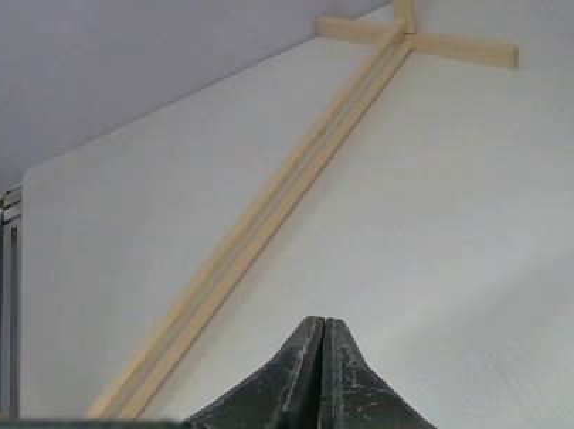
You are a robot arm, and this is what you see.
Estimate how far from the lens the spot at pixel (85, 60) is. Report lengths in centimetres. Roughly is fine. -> The camera sees the spot at pixel (85, 60) at a depth of 71 cm.
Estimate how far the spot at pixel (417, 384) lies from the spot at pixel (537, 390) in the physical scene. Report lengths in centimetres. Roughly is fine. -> Measured in 3D, the distance from the spot at pixel (537, 390) to the spot at pixel (417, 384) is 9 cm.
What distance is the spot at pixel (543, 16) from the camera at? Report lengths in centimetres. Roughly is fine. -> From the viewpoint of this photo, the spot at pixel (543, 16) is 64 cm away.
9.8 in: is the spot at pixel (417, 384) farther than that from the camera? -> Yep.
